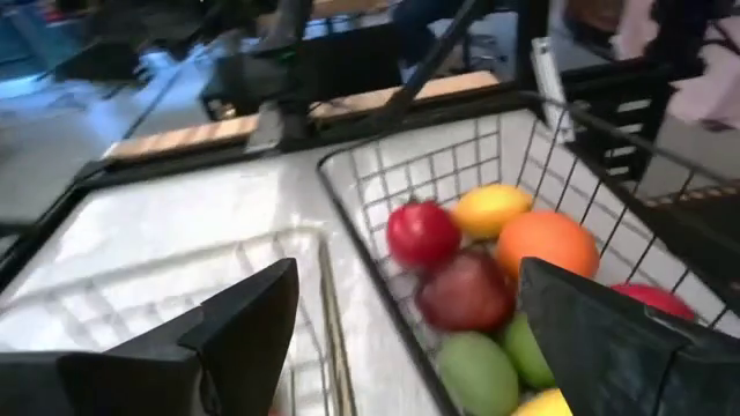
Measuring x from the photo's centre, increasing to the left, is the yellow lemon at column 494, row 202's horizontal error positive or negative?
Answer: negative
Starting from the centre of the picture, which direction leads toward the yellow lemon, left or right?
Answer: right
